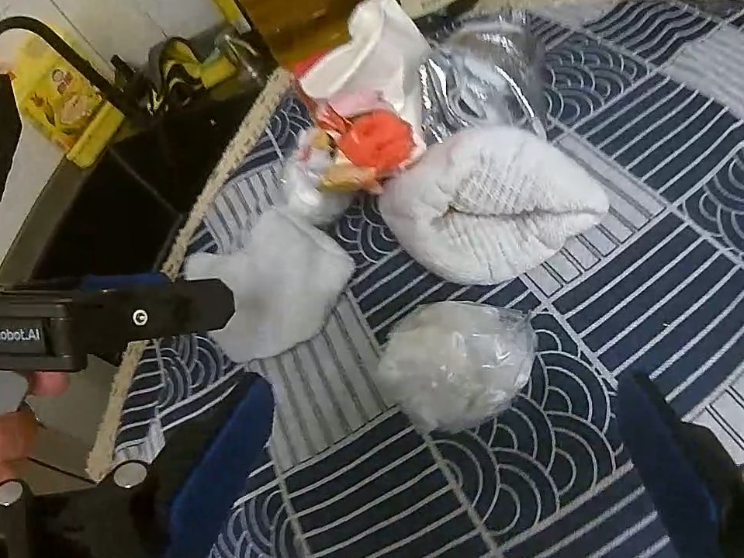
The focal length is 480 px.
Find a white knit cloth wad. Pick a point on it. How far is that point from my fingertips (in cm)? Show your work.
Where the fingertips would meet: pixel (443, 385), depth ≈ 12.9 cm
White knit cloth wad: pixel (489, 202), depth ≈ 19.3 cm
Ahead = object depth - fingertip depth = 19.3 - 12.9 = 6.4 cm
Right of the fingertips ≈ 2.0 cm
Down from the fingertips ≈ -5.7 cm
Total distance = √(ahead² + right² + down²) = √(6.4² + 2.0² + (-5.7)²) = 8.8 cm
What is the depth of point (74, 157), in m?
0.578
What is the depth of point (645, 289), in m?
0.184
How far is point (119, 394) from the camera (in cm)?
27.2
